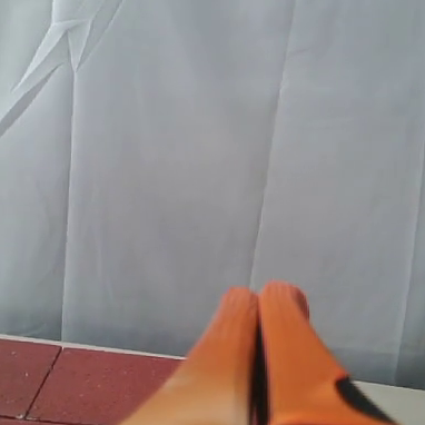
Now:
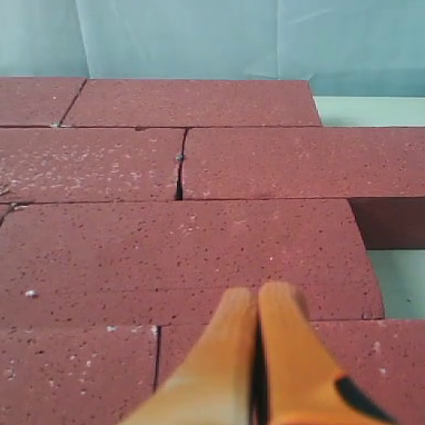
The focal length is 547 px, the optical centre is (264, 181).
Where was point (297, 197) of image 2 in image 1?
out of view
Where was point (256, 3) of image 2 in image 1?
[231, 281]
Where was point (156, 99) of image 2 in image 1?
[123, 384]
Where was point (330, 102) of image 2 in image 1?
hidden
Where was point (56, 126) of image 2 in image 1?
[21, 418]
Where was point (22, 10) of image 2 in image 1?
[16, 262]
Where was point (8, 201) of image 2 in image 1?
out of view
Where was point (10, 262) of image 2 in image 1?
out of view
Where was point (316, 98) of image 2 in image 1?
hidden
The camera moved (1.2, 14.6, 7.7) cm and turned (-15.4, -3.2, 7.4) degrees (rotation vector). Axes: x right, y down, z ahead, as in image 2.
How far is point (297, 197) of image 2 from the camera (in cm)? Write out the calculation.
Match in image 1: out of view, so can't triangulate
Depth ~ 39.9 cm
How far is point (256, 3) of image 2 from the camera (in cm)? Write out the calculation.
Match in image 1: (231, 281)
Lens distortion: small
With the camera's turn undone = (231, 281) rotated by (15.4, 3.2, -7.4) degrees = (265, 134)
Shift in y = 134 - 3 = 131 px
Pixels from centre = 134 - 181 = -47 px
Depth = (focal length * move down - pixels from centre * move ahead) / shift = (547 * 14.6 - (-47) * 7.7) / 131 = (7986.2 - (-361.9)) / 131 = 8348.1 / 131 = 63.7 cm
